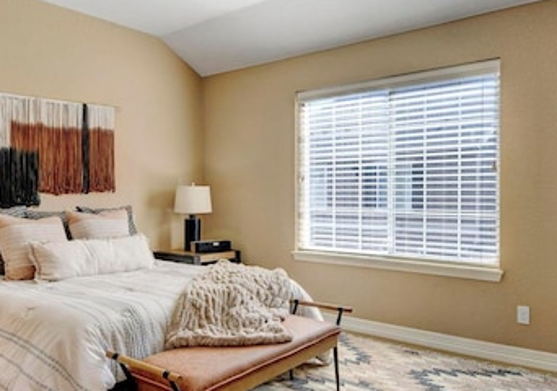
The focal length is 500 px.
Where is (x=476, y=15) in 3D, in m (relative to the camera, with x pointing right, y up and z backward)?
(1.41, 1.27, -3.67)

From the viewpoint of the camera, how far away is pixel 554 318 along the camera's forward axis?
327 centimetres

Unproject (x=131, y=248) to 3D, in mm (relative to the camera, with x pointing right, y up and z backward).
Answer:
(-1056, -388, -3598)

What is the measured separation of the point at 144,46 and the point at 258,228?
2.03 metres

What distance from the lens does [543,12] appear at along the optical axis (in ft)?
11.2

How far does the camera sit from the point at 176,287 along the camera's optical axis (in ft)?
9.40

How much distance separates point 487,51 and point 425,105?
1.84 feet

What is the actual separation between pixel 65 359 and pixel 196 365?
0.55 m

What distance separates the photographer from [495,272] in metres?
3.49

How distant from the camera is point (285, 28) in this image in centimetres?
435

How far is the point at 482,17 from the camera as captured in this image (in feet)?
12.0

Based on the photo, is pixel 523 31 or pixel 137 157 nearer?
pixel 523 31

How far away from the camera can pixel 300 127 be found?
4682 mm

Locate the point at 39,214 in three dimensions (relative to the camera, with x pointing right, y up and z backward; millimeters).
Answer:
(-1796, -151, -3803)

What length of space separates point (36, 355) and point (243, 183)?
3.07 meters

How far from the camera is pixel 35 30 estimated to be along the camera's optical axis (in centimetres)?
410

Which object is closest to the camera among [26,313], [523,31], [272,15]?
[26,313]

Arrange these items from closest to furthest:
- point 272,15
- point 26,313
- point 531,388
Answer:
point 26,313
point 531,388
point 272,15

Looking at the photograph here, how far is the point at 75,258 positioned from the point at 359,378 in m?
1.98

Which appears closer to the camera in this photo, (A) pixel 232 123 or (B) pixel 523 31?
(B) pixel 523 31

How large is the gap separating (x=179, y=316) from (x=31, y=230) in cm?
154

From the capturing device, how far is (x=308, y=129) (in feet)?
15.3

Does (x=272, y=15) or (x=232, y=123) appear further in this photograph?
(x=232, y=123)
